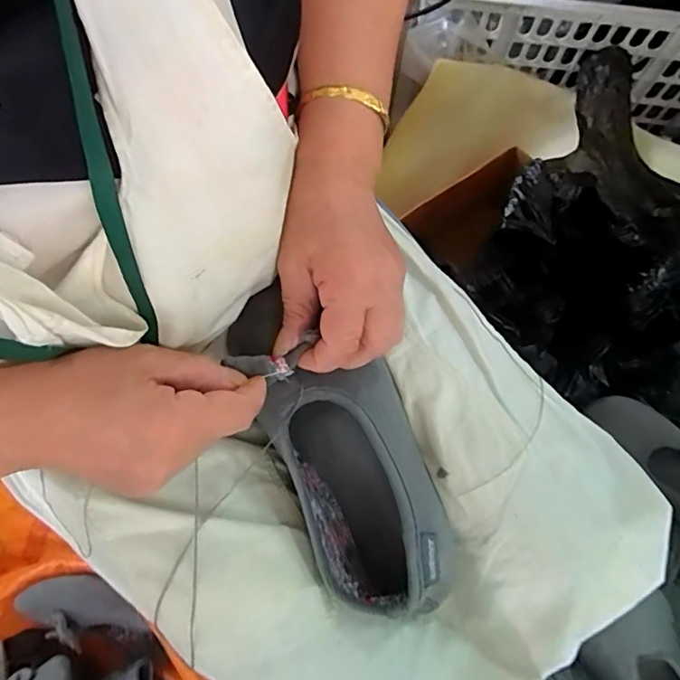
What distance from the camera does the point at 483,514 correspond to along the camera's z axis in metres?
0.34

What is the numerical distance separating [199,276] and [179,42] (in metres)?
0.12

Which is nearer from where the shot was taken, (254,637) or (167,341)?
(167,341)

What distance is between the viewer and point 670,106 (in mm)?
809

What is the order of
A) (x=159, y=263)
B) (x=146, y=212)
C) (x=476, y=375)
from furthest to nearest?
(x=476, y=375) > (x=159, y=263) > (x=146, y=212)

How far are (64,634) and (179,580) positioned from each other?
15.34 inches

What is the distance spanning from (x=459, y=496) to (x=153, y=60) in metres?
0.30

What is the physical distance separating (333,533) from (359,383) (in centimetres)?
11.4

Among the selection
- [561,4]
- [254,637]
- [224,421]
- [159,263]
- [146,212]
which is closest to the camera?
[146,212]

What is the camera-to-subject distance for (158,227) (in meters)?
0.23

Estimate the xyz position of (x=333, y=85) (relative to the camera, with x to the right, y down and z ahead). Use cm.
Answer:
(-0.4, -15.3, 30.9)

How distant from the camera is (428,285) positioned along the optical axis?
38.5cm

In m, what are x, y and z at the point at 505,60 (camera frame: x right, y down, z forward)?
(0.248, -0.418, 0.769)

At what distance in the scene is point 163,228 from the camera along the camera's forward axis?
227 mm

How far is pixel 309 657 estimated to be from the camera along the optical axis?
0.31 m

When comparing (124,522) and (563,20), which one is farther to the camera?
(563,20)

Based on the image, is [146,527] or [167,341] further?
[146,527]

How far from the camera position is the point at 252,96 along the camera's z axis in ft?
0.65

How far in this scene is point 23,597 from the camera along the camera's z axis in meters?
0.61

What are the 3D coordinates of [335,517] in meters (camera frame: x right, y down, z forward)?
(-0.004, 0.129, 0.374)

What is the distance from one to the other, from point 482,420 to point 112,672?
63.6 cm

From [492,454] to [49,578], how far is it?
22.04 inches

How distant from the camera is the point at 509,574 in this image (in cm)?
34.7
